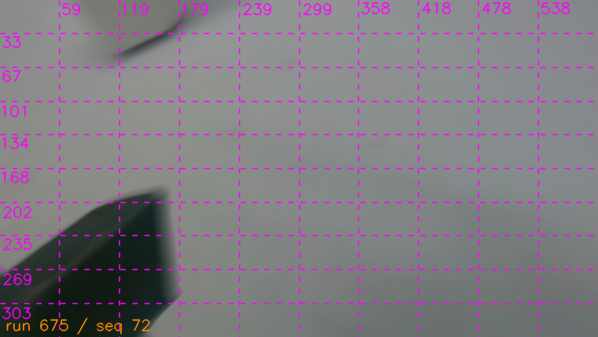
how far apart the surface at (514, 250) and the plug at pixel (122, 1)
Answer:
In the real scene, the surface at (514, 250) and the plug at pixel (122, 1) are separated by 7.6 inches, point to point.
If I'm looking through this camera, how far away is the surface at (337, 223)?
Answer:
Looking through the camera, the surface at (337, 223) is about 6.4 inches away.
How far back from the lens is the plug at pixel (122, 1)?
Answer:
The camera is separated from the plug at pixel (122, 1) by 8.4 inches.
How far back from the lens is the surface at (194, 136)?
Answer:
Looking through the camera, the surface at (194, 136) is about 7.6 inches away.
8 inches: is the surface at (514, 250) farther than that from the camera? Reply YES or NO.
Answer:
NO.
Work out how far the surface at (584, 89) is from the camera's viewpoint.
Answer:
Along the camera's viewing axis, the surface at (584, 89) is 6.8 inches out.
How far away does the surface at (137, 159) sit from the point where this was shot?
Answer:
Seen from the camera, the surface at (137, 159) lies at a depth of 7.6 inches.
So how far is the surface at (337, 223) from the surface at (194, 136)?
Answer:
A string stretched from the surface at (337, 223) to the surface at (194, 136) would measure 2.9 inches.
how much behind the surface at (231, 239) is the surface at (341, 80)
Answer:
Along the optical axis, the surface at (341, 80) lies beyond the surface at (231, 239) by 1.2 inches.
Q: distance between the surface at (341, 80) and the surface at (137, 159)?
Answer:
The straight-line distance between the surface at (341, 80) and the surface at (137, 159) is 3.6 inches.
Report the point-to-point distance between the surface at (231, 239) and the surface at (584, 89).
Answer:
distance from the surface at (231, 239) to the surface at (584, 89) is roughly 5.9 inches
